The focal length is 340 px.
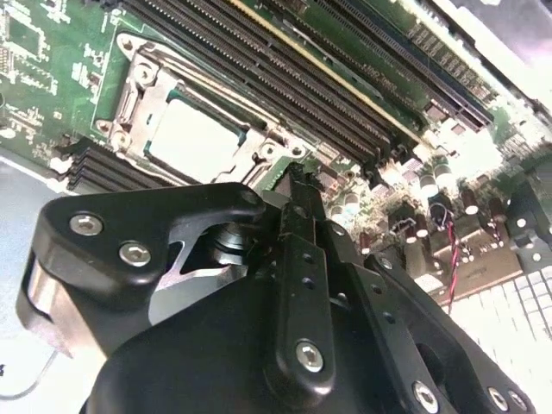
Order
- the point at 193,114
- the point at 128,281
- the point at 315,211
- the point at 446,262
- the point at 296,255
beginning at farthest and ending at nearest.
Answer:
1. the point at 446,262
2. the point at 193,114
3. the point at 315,211
4. the point at 296,255
5. the point at 128,281

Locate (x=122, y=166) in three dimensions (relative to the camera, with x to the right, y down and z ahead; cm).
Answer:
(-9.3, -2.4, 21.0)

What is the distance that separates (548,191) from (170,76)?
0.180 metres

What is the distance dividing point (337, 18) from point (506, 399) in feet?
0.408

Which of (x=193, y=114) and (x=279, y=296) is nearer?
(x=279, y=296)

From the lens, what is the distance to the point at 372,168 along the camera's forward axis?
16.7cm

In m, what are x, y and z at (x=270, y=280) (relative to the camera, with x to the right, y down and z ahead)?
(-0.001, 0.019, 0.086)

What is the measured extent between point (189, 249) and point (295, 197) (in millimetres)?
48

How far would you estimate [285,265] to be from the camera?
84mm

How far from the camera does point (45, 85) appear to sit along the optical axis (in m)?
0.179

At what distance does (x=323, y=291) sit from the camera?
80 millimetres

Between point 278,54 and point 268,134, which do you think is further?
point 268,134

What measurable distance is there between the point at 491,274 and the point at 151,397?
0.182 m

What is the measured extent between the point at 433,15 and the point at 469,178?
12.9 cm

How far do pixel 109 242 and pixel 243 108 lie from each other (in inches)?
4.46

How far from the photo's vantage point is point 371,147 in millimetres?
166

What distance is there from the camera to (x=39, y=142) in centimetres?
21.0

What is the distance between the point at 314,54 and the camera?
0.117 m

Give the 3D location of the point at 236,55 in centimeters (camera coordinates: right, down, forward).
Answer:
(-1.6, -6.5, 14.7)

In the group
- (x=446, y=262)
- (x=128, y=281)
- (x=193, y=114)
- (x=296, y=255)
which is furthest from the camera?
(x=446, y=262)

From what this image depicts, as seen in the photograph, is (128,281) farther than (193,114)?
No

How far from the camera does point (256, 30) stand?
13.8 centimetres

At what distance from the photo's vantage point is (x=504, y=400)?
75mm
